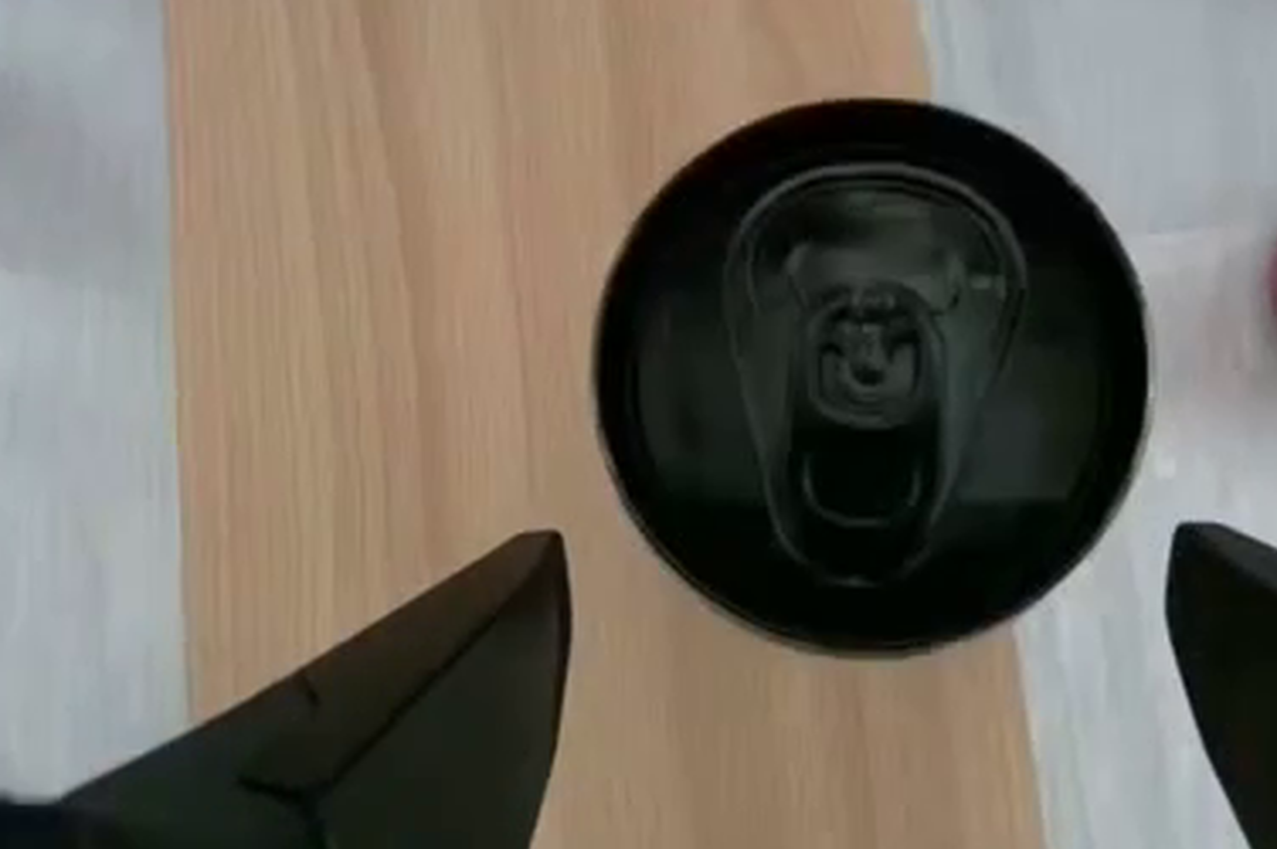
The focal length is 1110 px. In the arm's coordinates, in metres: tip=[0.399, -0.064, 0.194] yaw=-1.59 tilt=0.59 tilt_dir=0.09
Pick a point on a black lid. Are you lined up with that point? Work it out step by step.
Black lid: at (871, 344)
Going straight down, the gripper lands at: (878, 596)
Offset right in the picture ≈ 0.000 m
Offset up in the picture ≈ 0.024 m
Picture right, in the arm's axes = (cos(yaw), sin(yaw)) = (cos(-1.59), sin(-1.59)) = (-0.019, -1.000)
Picture up, in the arm's axes = (-sin(yaw), cos(yaw)) = (1.000, -0.019)
Move = offset right × picture right + offset up × picture up = 0.000 × (-0.019, -1.000) + 0.024 × (1.000, -0.019) = (0.024, 0.000) m
Target = tip + move = (0.399, -0.064) + (0.024, 0.000) = (0.423, -0.064) m
Length of the move = √(0.024² + 0.000²) = 0.024 m
Lined up (within 0.02 m)? 0.024 ≥ 0.02, so no
